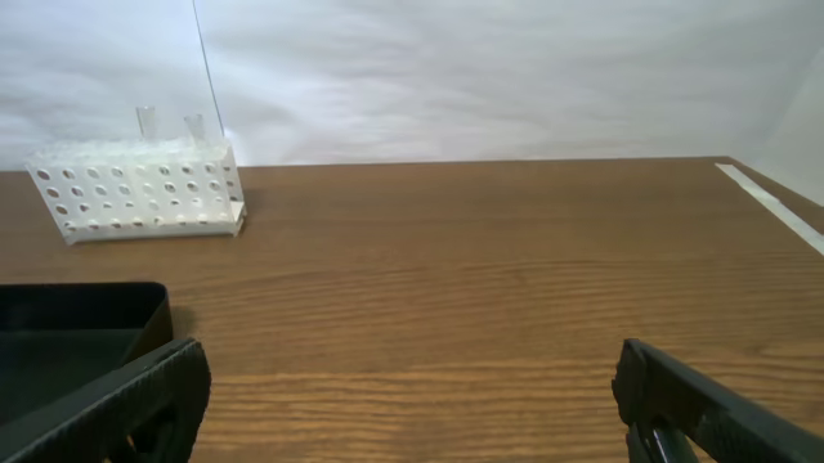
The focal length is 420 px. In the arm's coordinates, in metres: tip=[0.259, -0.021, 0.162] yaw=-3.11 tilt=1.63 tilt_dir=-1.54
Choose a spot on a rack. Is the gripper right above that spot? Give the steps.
Rack: at (137, 189)
Where the gripper would land: below the picture
Gap right in the picture ≈ -0.299 m
Gap up in the picture ≈ 0.300 m
Picture right, in the arm's axes = (cos(yaw), sin(yaw)) = (cos(-3.11), sin(-3.11)) = (-1.000, -0.032)
Picture up, in the arm's axes = (-sin(yaw), cos(yaw)) = (0.032, -1.000)
Move = gap right × picture right + gap up × picture up = -0.299 × (-1.000, -0.032) + 0.300 × (0.032, -1.000) = (0.309, -0.290) m
Goal = tip + move = (0.259, -0.021) + (0.309, -0.290) = (0.568, -0.311) m
Distance to move = √(0.309² + (-0.290)²) = 0.424 m
Lined up (within 0.02 m)? 0.424 ≥ 0.02, so no
